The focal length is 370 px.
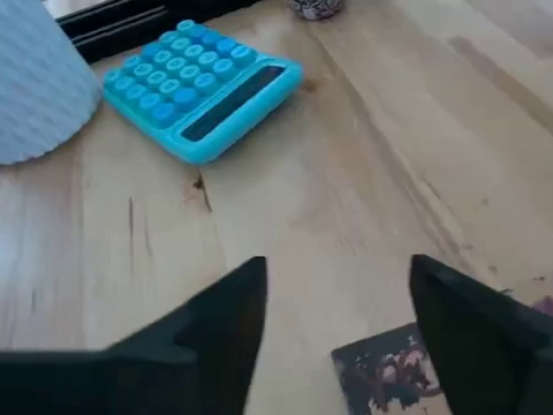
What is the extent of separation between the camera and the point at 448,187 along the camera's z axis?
0.217 metres

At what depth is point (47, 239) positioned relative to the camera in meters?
0.272

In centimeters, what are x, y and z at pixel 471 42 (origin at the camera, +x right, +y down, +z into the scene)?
(15.4, -13.1, 28.1)

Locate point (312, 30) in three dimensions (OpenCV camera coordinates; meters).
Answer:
(0.033, -0.160, 0.337)

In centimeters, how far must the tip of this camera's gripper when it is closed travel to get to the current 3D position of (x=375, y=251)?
10.5

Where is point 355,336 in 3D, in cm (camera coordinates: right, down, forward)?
(4.0, 6.4, 18.5)

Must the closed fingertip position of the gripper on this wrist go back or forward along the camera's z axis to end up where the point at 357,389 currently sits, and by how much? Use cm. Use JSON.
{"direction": "forward", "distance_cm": 5.8}

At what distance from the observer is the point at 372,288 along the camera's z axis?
19.6cm

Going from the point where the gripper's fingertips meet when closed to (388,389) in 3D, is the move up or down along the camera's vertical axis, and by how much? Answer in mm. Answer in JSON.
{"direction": "down", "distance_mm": 63}

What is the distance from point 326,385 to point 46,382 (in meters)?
0.162

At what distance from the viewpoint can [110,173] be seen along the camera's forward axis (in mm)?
293

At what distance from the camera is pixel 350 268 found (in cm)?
20.5

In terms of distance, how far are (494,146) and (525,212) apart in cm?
5.0

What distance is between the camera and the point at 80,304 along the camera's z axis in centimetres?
23.6

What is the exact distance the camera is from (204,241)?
23.9cm

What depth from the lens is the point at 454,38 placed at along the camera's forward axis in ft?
0.945

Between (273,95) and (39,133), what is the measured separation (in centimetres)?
17.7

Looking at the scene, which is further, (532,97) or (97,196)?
(97,196)

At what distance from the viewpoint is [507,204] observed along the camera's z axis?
0.202 m

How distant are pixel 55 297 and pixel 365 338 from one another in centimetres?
19.0

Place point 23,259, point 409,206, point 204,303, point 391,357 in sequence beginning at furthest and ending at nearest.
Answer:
point 23,259
point 409,206
point 391,357
point 204,303

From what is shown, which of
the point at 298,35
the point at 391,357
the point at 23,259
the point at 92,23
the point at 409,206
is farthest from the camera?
the point at 92,23

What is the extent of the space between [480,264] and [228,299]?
16.3 cm

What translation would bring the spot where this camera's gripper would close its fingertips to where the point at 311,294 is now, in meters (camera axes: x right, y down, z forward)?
(-0.001, 0.029, 0.095)

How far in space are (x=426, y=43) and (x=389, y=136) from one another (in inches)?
4.13

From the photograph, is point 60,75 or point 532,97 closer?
point 532,97

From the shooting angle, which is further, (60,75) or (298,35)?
(298,35)
